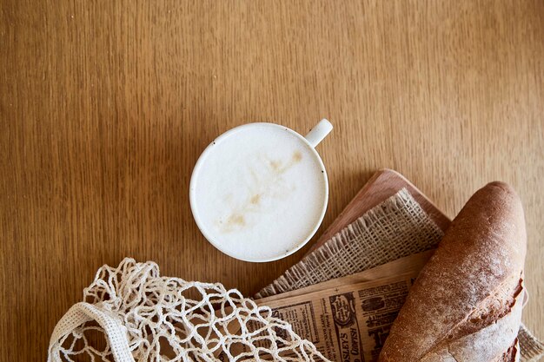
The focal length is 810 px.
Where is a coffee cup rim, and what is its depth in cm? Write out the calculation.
Location: (194, 195)
Opposite edges: (190, 178), (326, 209)
Size in the image = √((326 - 190)² + (209 - 178)²) = 139 px
True size ≈ 9.9 cm
Distance = focal length × true size / size in the image = 810 × 9.9 / 139 = 57.7 cm
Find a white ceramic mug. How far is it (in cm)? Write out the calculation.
Location: (261, 190)
Opposite edges: (210, 242), (328, 122)
Size in the image = √((328 - 210)² + (242 - 122)²) = 168 px
True size ≈ 12.2 cm
Distance = focal length × true size / size in the image = 810 × 12.2 / 168 = 58.8 cm
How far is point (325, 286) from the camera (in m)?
0.622
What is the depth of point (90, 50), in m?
0.635
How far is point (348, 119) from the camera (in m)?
0.649
